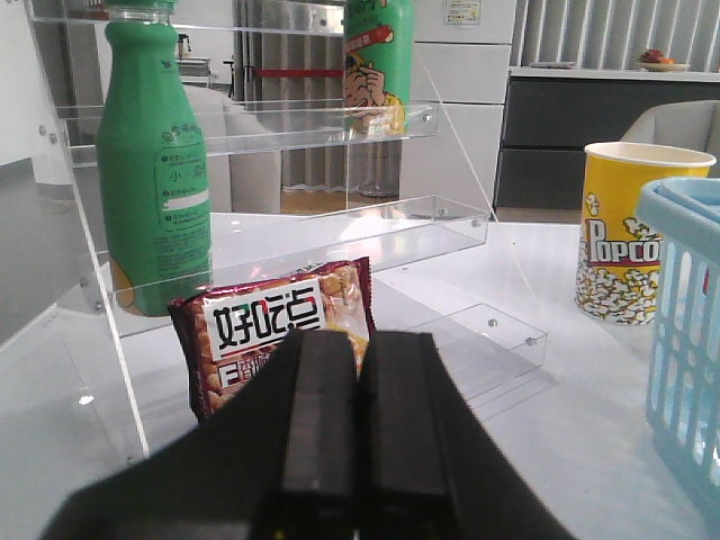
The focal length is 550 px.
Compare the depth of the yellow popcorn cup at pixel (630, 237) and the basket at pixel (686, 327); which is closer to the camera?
The basket.
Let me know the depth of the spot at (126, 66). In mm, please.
323 millimeters.
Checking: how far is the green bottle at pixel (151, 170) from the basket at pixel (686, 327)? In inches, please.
13.7 inches.
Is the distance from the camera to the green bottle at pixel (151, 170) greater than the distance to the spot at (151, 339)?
Nope.
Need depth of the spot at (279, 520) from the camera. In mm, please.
70 millimeters.
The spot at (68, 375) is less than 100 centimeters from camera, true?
Yep.
